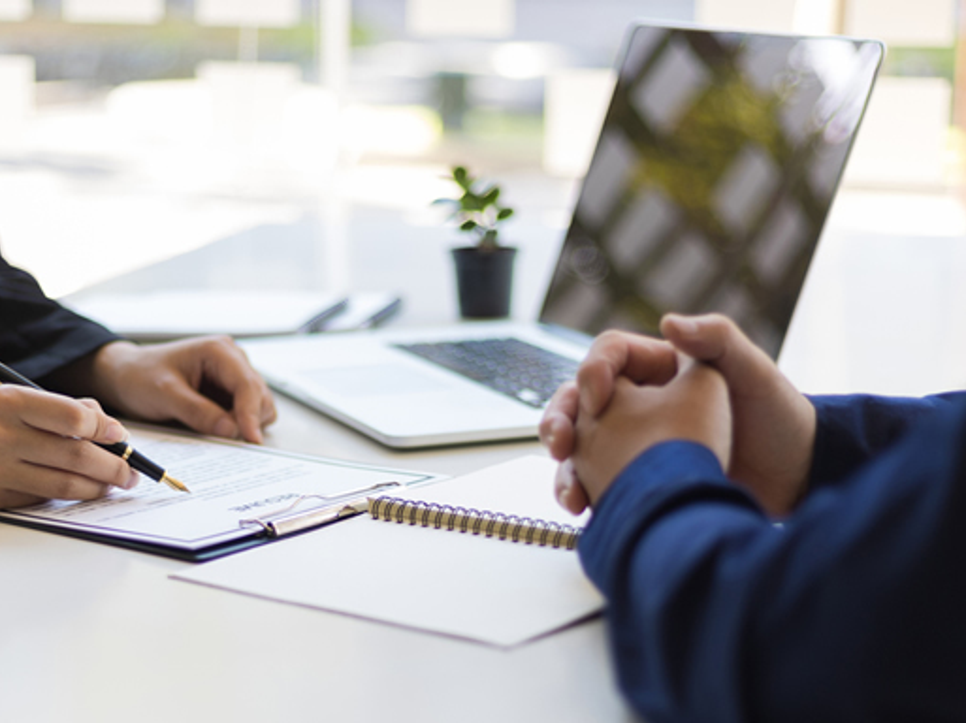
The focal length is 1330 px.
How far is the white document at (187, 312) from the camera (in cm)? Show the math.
Edge pixels: (74, 311), (342, 298)
Actual span: about 34.0 cm
Apparent span = sqrt((342 - 74)^2 + (311 - 298)^2) = 268 px
Depth = focal length * actual span / apparent span = 1330 * 34.0 / 268 = 168.7 cm
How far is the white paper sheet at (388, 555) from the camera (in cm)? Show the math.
Edge pixels: (175, 574), (556, 469)
Actual span: about 22.5 cm
Apparent span = sqrt((556 - 175)^2 + (574 - 469)^2) = 395 px
Depth = focal length * actual span / apparent span = 1330 * 22.5 / 395 = 75.8 cm
